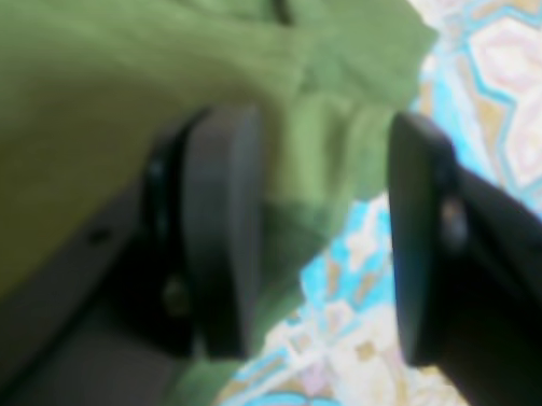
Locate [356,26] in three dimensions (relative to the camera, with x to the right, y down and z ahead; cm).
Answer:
(3.0, -6.1, 20.1)

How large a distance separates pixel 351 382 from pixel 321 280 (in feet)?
0.149

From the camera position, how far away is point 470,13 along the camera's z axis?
0.223 meters

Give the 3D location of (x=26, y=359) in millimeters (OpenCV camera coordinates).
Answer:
(-26, 16, 65)

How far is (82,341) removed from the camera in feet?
0.237

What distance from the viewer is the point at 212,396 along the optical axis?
0.732ft

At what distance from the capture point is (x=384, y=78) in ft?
0.671

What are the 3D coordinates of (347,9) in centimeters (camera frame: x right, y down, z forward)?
(2.7, -6.7, 20.1)

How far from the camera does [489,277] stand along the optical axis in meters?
0.077

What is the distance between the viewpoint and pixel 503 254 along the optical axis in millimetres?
77

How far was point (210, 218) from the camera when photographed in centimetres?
8.8

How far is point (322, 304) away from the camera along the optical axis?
0.227 m

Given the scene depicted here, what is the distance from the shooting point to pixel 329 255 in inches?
8.83
